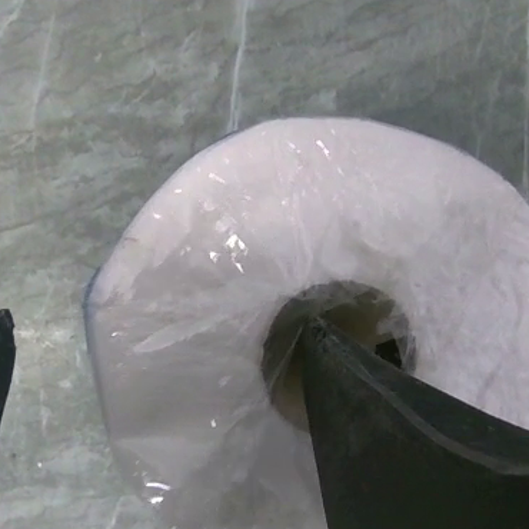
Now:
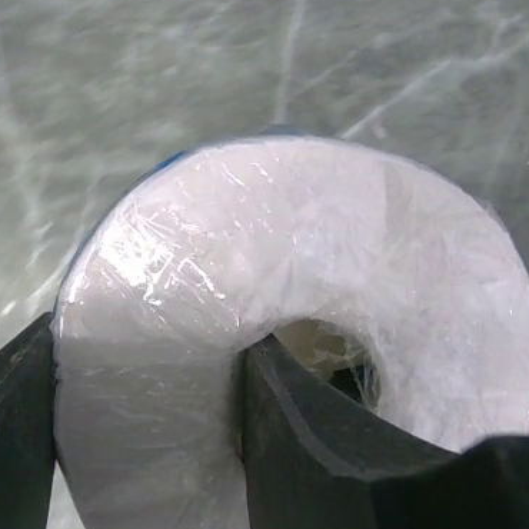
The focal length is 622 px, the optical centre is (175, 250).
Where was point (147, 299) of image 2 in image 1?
moved
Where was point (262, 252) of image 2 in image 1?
moved
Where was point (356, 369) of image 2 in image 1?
moved
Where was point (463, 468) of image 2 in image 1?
on the gripper
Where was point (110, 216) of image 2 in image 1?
moved
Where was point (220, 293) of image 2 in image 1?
moved
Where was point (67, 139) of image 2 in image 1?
out of view
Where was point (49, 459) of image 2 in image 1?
on the gripper
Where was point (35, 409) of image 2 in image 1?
on the gripper
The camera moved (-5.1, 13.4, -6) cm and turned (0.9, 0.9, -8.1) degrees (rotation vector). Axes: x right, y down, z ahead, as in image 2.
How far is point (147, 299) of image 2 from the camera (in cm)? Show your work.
Same point in image 1: it moved, so can't triangulate
Estimated depth: about 12.5 cm
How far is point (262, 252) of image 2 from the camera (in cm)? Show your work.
Same point in image 1: it moved, so can't triangulate
Estimated depth: about 12.5 cm
